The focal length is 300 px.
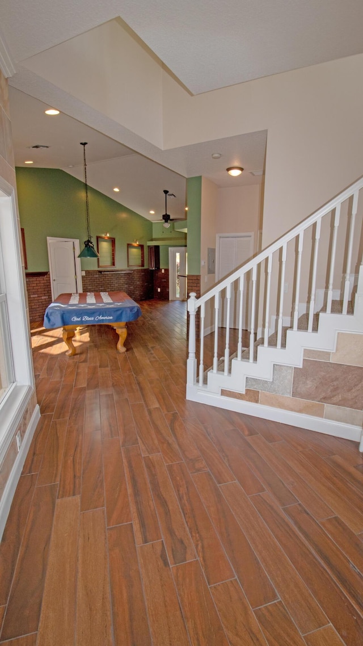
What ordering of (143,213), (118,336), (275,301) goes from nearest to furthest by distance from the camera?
(275,301) < (118,336) < (143,213)

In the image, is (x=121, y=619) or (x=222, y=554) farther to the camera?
(x=222, y=554)

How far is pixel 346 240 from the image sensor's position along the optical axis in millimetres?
3127

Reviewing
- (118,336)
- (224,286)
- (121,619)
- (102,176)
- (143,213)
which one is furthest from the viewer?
(143,213)

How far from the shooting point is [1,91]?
207cm

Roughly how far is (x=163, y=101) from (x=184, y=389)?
370 centimetres

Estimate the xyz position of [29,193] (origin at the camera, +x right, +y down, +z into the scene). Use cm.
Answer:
(-338, -286, 671)

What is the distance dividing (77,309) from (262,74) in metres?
3.41

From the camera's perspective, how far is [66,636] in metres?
1.17

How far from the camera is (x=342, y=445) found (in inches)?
91.8

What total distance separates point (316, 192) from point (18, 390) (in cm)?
350

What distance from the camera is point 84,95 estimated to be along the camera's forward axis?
295 centimetres

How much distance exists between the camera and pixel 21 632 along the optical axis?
1.19 meters

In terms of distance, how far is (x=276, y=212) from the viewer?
3.52 meters

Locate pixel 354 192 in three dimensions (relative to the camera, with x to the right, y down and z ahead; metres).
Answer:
(1.21, -0.92, 2.12)

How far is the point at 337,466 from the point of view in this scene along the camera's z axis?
2098 mm

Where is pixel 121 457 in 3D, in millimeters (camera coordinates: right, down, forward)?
(-446, 989, 2232)

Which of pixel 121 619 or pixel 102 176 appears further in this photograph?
pixel 102 176

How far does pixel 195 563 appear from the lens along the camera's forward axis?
4.75 feet

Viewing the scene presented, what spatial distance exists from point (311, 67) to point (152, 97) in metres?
1.86

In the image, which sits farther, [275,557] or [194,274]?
[194,274]

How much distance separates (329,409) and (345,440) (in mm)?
255

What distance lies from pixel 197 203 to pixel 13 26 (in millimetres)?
3816
